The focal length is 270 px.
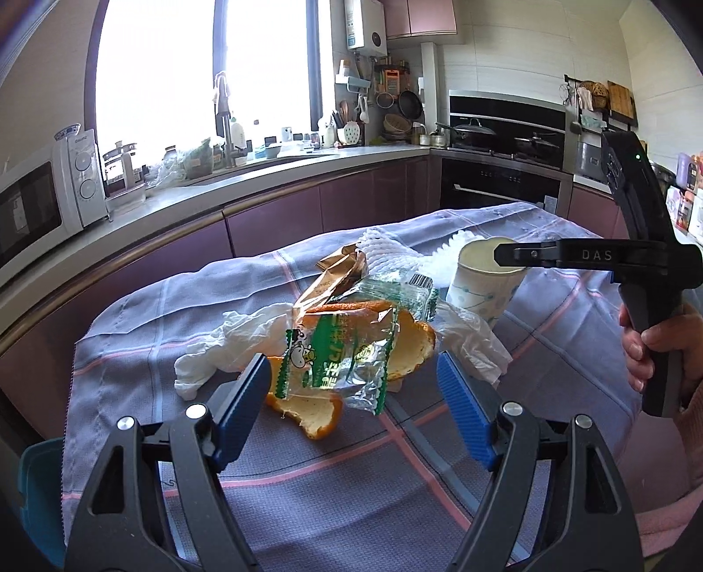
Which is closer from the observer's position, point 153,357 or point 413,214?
point 153,357

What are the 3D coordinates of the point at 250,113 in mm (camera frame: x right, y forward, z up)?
(-482, 1004, 803)

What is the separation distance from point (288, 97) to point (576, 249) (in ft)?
5.59

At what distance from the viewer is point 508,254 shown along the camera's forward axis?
6.61 inches

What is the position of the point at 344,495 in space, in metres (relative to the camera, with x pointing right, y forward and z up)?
(-0.005, 0.114, -0.114)

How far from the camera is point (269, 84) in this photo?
115.6 centimetres

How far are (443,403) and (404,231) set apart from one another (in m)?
0.30

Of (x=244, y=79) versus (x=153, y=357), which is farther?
(x=244, y=79)

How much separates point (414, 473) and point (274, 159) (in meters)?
1.29

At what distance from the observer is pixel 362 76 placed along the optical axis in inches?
57.68

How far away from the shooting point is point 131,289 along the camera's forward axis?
0.40 m

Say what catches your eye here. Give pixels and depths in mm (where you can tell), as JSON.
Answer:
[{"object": "blue checked cloth", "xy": [307, 497], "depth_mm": 112}, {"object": "clear green-printed plastic wrapper", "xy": [340, 351]}]

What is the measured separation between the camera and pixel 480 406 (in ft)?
0.23

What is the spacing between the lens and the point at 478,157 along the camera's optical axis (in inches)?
50.02

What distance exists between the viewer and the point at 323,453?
135mm

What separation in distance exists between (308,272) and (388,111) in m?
1.97

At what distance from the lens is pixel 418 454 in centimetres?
13.3

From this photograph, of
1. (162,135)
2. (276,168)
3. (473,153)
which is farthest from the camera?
(473,153)
